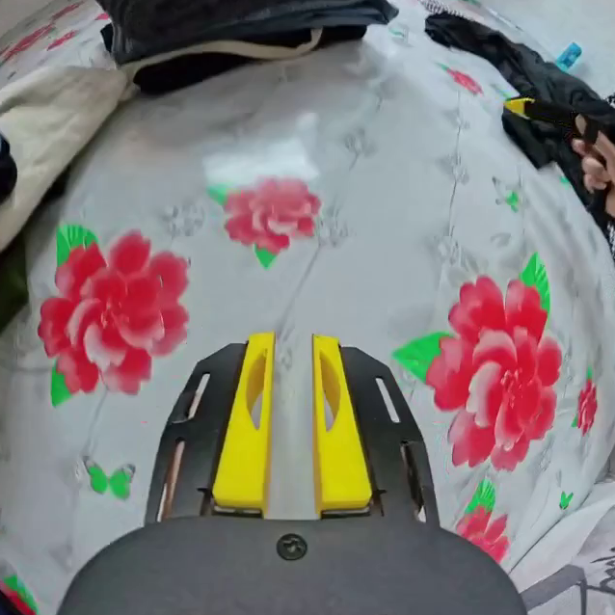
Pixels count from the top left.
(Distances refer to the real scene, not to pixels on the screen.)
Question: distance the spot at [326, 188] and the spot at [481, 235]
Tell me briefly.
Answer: About 0.197 m, straight-line.

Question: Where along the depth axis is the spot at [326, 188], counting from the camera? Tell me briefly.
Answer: Looks like 0.274 m.

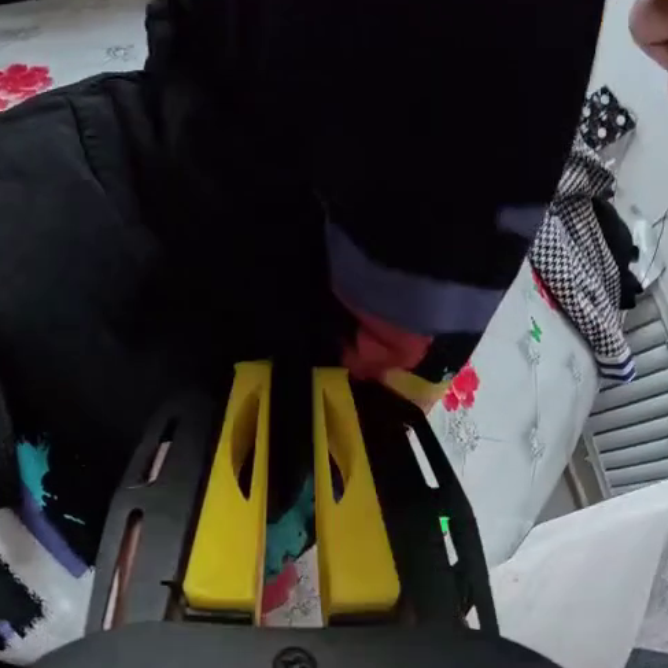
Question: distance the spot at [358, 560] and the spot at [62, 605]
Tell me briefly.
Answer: About 0.187 m, straight-line.

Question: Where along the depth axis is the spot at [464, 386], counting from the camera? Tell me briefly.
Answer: Looks like 0.399 m.

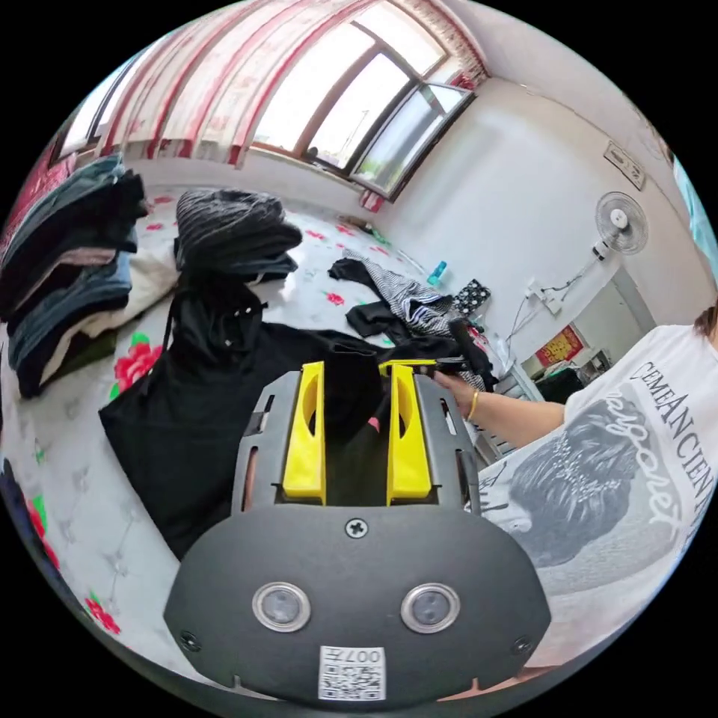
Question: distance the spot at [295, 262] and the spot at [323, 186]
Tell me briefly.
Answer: About 1.634 m, straight-line.

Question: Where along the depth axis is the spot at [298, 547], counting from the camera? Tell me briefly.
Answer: Looks like 0.041 m.

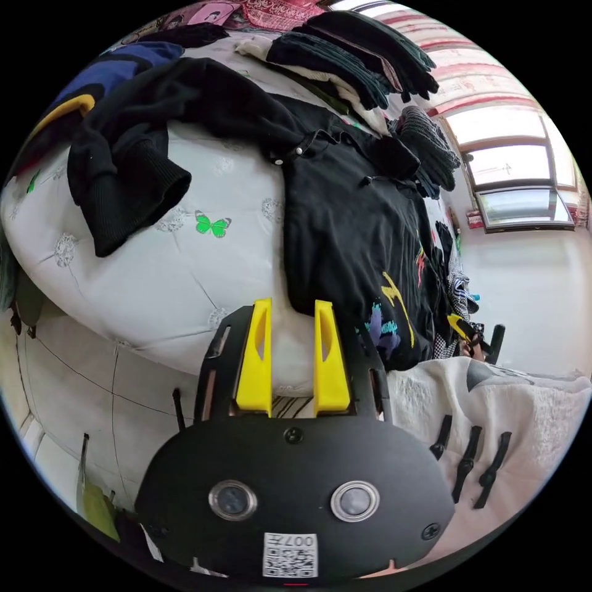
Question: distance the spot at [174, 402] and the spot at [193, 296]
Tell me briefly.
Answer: About 1.160 m, straight-line.

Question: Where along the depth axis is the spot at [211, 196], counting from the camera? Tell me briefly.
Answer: Looks like 0.181 m.

